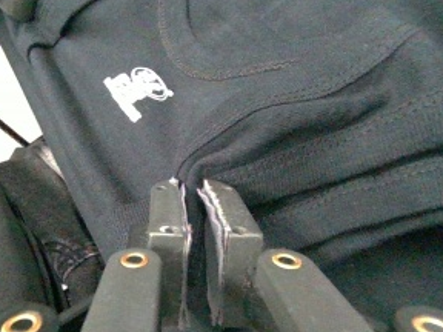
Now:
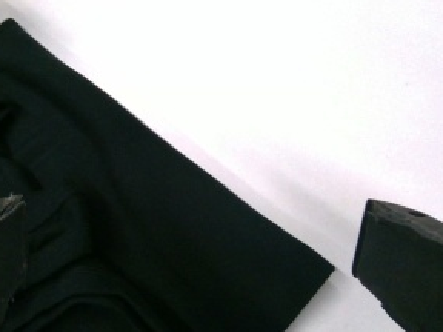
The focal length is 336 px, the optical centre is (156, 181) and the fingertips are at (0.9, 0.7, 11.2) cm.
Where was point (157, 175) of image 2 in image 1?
out of view
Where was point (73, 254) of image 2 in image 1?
[419, 142]
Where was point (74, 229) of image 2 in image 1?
[422, 99]
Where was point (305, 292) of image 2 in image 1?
out of view
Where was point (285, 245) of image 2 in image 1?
out of view
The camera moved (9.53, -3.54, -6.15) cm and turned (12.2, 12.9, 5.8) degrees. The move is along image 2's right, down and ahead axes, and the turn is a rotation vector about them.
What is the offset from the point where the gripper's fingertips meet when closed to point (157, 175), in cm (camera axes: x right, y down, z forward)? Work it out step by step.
In image 1: out of view, so can't triangulate
Depth ≈ 21.1 cm
Right of the camera = (x - centre x) * depth / focal length = (157 - 156) * 21.1 / 336 = 0.1 cm
Down from the camera = (y - centre y) * depth / focal length = (175 - 181) * 21.1 / 336 = -0.4 cm
From the fingertips = (right, down, depth) - fingertips = (0.1, -0.4, 21.1) - (0.9, 0.7, 11.2) = (-0.8, -1.1, 9.9) cm
Is that point where the fingertips would close? no
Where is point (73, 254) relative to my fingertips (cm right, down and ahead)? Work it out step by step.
In image 1: (419, 142)
Lens distortion: small
With the camera's turn undone = (419, 142) rotated by (-12.2, -12.9, -5.8) degrees = (311, 195)
Parallax in x = 311 - 73 = 238 px
Pixels from centre = 311 - 156 = 155 px
Depth = (focal length * move right - pixels from centre * move ahead) / parallax = (336 * 9.53 - 155 * (-6.15)) / 238 = (3202.08 - (-953.25)) / 238 = 4155.33 / 238 = 17.5 cm
Right of the camera = (x - centre x) * depth / focal length = (73 - 156) * 17.5 / 336 = -4.3 cm
Down from the camera = (y - centre y) * depth / focal length = (254 - 181) * 17.5 / 336 = 3.8 cm
From the fingertips = (right, down, depth) - fingertips = (-4.3, 3.8, 17.5) - (0.9, 0.7, 11.2) = (-5.2, 3.1, 6.3) cm
Is that point where the fingertips would close? no
